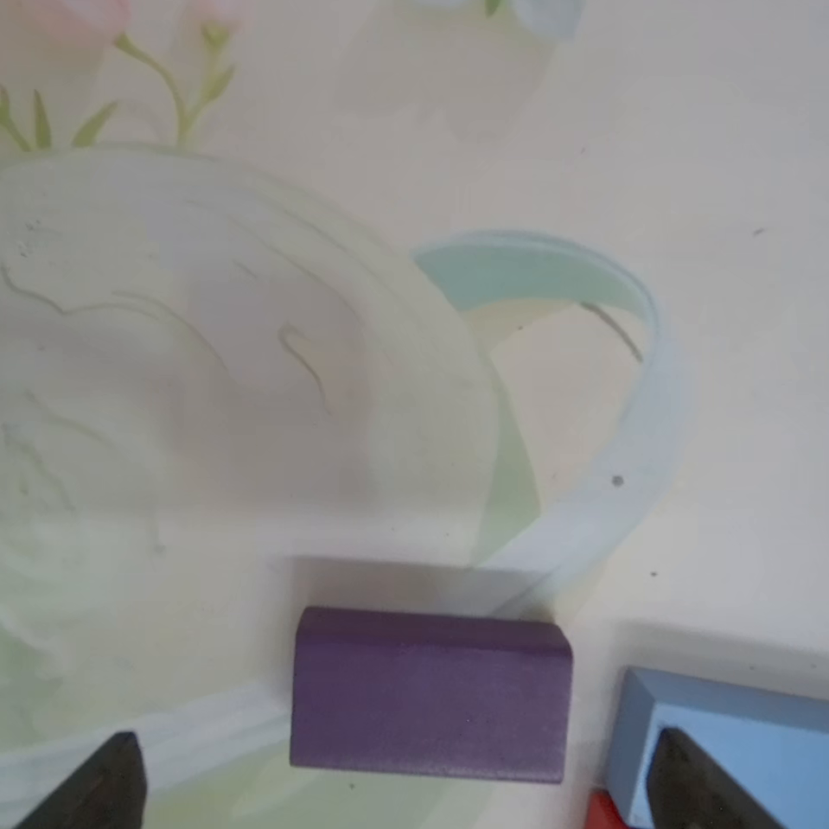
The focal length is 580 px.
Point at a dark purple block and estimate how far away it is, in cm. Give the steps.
Location: (430, 695)
Edge pixels: (294, 685), (568, 704)
Size in the image = sqrt((568 - 294)**2 + (704 - 685)**2) = 275 px
Actual size ~ 6.0 cm
Depth = focal length * actual size / size in the image = 580 * 6.0 / 275 = 12.7 cm
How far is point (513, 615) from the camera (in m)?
0.141
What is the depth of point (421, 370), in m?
0.134
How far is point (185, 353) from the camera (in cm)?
13.3
